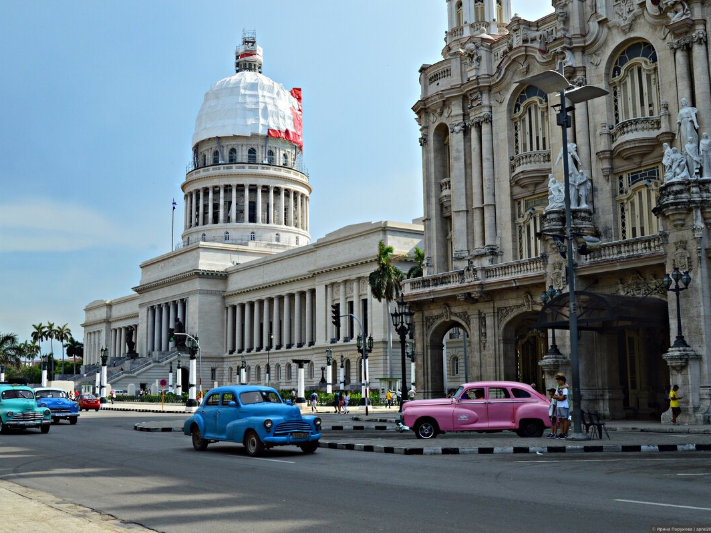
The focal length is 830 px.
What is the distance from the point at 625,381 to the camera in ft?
125

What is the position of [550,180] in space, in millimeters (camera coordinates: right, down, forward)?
(8780, -3902, 37435)

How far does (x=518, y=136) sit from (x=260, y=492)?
3352 cm

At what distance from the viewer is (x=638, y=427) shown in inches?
1139

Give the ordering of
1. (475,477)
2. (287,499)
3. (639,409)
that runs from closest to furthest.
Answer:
1. (287,499)
2. (475,477)
3. (639,409)

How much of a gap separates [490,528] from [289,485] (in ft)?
16.5

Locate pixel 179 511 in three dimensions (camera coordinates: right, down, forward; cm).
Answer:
(-242, 336, 1129)

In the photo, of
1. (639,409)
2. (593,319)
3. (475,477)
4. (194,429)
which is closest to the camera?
(475,477)

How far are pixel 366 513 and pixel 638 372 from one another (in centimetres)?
2933

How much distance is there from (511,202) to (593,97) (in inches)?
680

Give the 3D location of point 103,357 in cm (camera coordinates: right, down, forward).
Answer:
(-2364, 849, 7697)

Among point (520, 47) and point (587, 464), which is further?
point (520, 47)

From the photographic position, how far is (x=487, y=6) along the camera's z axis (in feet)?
155

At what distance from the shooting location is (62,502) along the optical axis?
12.2m

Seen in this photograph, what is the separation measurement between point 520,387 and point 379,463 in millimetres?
8420

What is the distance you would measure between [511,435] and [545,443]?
5096 mm

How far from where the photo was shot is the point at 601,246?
1328 inches

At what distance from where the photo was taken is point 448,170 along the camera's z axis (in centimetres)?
4834

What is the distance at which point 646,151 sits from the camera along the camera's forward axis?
36.4m

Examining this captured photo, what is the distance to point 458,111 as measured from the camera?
45.7m

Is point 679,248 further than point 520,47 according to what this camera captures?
No

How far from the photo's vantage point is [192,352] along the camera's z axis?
53.8 metres

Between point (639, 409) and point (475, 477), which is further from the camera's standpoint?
point (639, 409)
